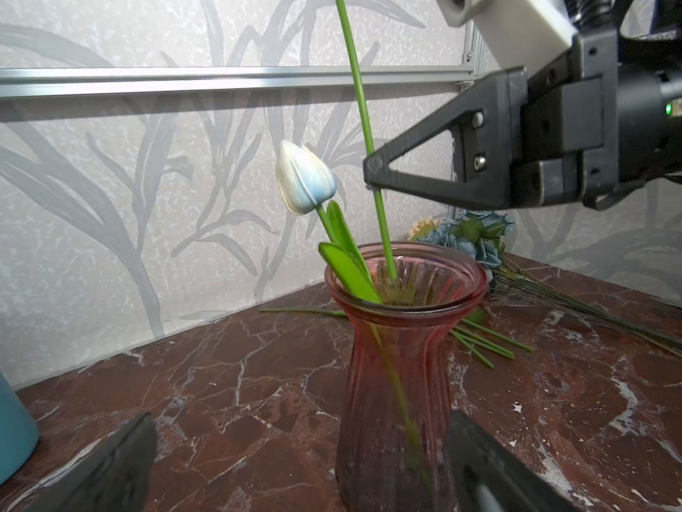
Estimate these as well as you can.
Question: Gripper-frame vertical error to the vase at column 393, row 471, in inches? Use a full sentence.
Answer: The up/down move of the end effector in its own frame that lines it up with the vase at column 393, row 471 is 5.3 inches down.

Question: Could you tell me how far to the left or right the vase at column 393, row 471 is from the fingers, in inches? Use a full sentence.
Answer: The left-right offset of the vase at column 393, row 471 with respect to the end effector is 2.7 inches to the right.

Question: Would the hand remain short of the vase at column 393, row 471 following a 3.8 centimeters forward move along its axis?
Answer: Yes

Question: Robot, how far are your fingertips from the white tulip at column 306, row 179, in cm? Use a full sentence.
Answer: The white tulip at column 306, row 179 sits 12.5 centimeters from the gripper's fingertips.

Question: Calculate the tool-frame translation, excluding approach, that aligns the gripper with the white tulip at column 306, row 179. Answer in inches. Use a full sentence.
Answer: To center the white tulip at column 306, row 179 on the tool axis, the gripper moves 0.1 inches to the right and 1.9 inches up.

